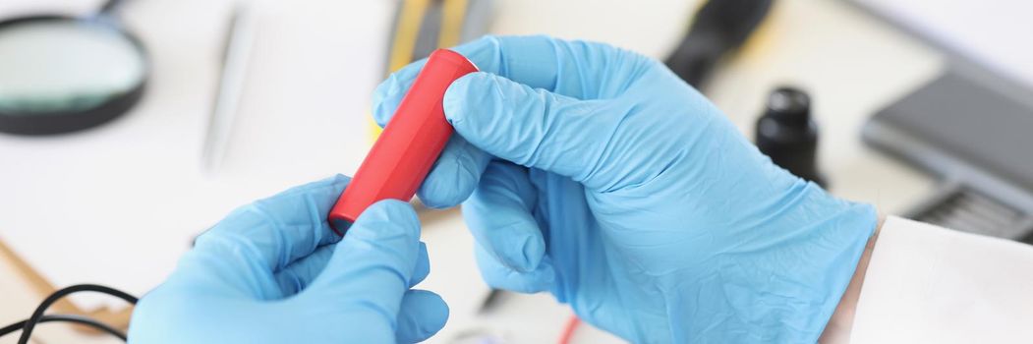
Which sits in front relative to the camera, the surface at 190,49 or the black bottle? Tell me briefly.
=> Pretty sure it's the black bottle.
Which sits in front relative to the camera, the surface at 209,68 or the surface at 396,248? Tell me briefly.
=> Pretty sure it's the surface at 396,248.
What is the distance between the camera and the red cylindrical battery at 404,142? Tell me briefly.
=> The depth is 481 mm.
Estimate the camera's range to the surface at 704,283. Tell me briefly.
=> The depth is 538 mm.
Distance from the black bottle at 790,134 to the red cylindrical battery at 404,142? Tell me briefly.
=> About 203 mm, straight-line.
